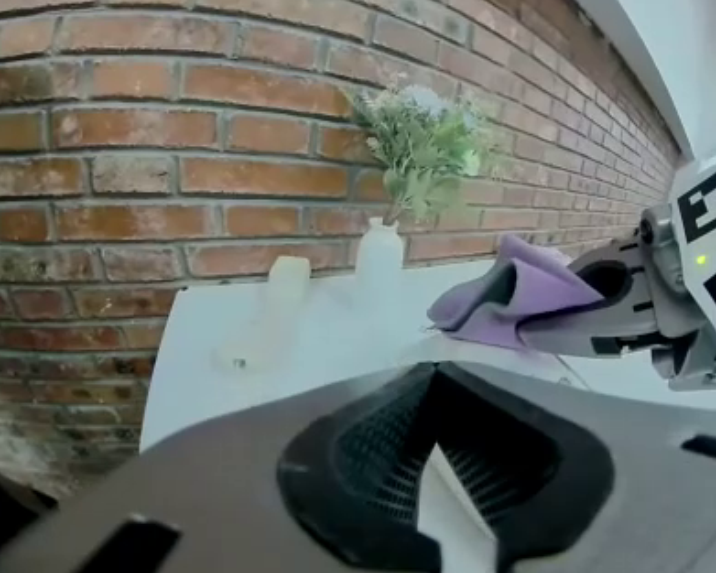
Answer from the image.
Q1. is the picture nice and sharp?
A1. not really, it's a bit soft and hazy, and the pale things on the table look washed out.

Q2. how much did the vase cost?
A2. i can't tell what it cost from a photo.

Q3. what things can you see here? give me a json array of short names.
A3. ["brick wall", "white table", "vase", "flowers and greenery", "purple cloth", "pale object beside the vase", "robot grippers"]

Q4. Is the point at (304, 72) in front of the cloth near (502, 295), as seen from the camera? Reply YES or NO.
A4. NO

